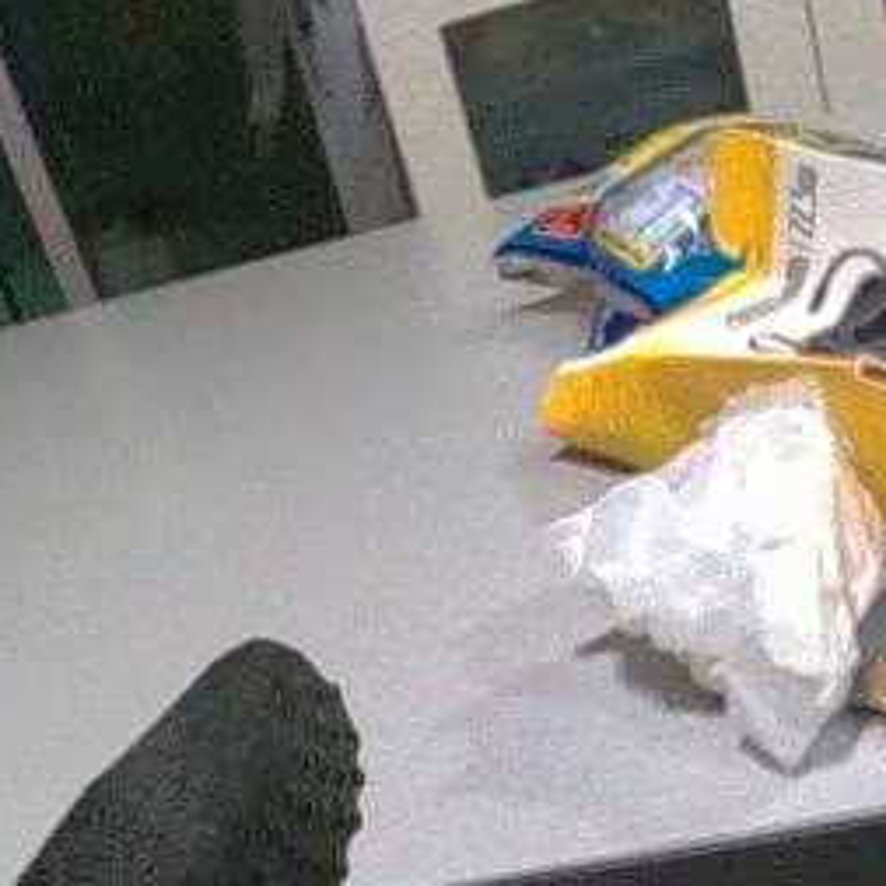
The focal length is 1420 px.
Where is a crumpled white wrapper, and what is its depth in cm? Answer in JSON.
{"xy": [744, 548], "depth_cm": 25.1}
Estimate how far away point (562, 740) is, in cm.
26.3
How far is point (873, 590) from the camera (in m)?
0.25
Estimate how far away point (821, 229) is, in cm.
38.4
